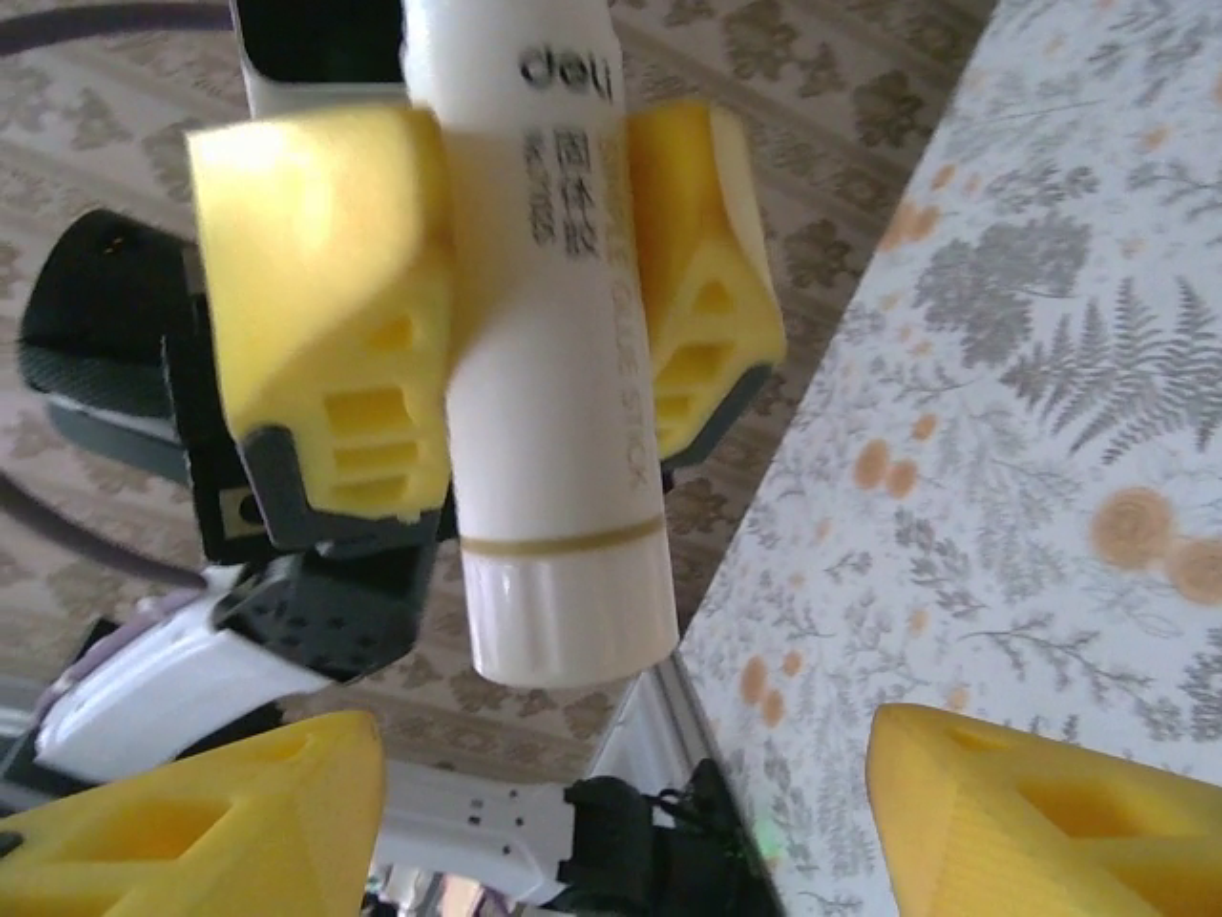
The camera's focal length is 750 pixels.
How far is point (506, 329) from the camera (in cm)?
7.8
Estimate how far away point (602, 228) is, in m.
0.08
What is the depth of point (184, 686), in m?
0.29
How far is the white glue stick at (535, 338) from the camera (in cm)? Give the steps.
Physical size ≈ 2.1 cm
Opposite edges: (454, 347), (646, 328)
Size in the image = √((646 - 454)² + (347 - 328)²) = 193 px
Depth = focal length × physical size / size in the image = 750 × 2.1 / 193 = 8.2 cm
